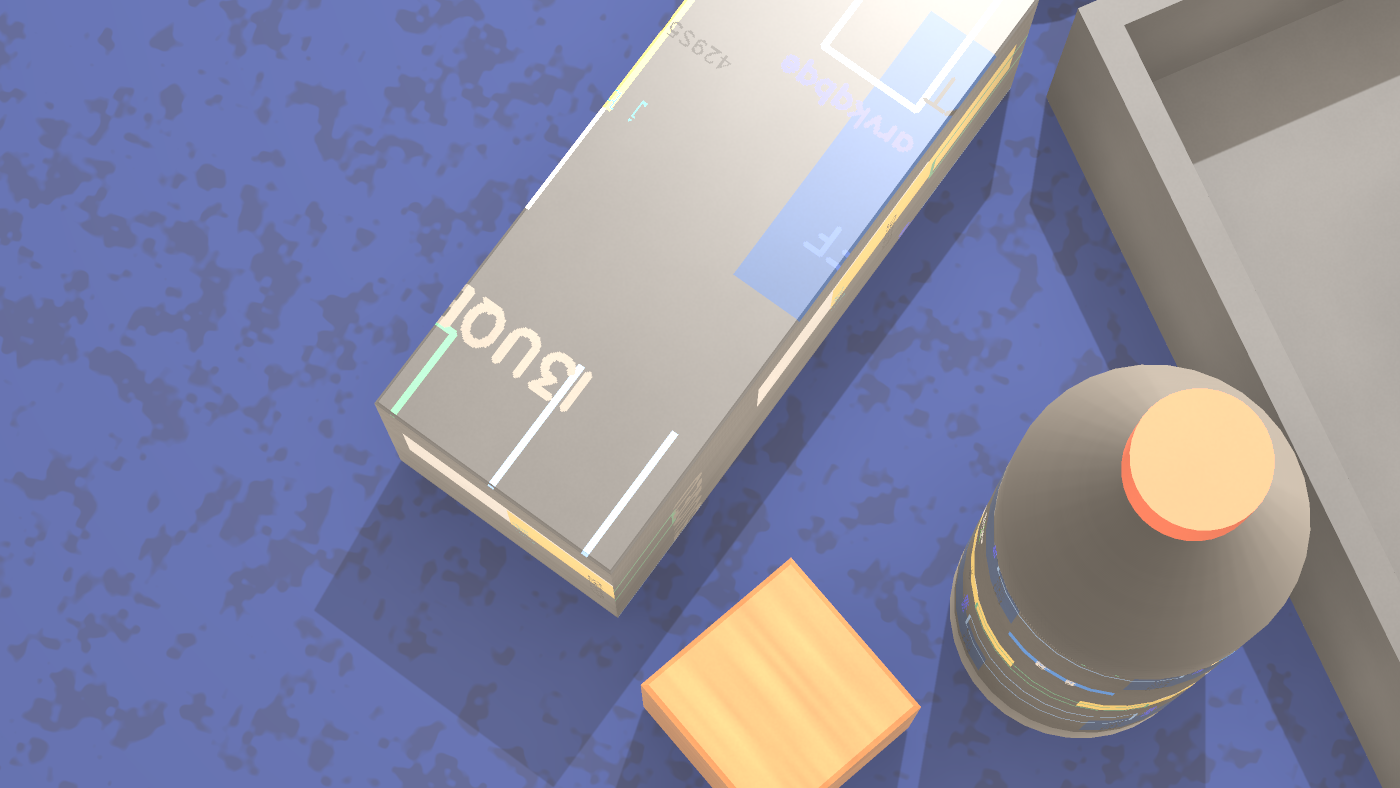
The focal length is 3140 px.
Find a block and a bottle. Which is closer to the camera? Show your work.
Block: at (779, 693), depth ≈ 80.0 cm
Bottle: at (1128, 550), depth ≈ 67.6 cm
Depths: 67.6 < 80.0
Answer: bottle
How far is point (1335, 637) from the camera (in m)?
0.828
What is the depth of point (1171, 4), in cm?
81.5
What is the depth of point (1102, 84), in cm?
82.3
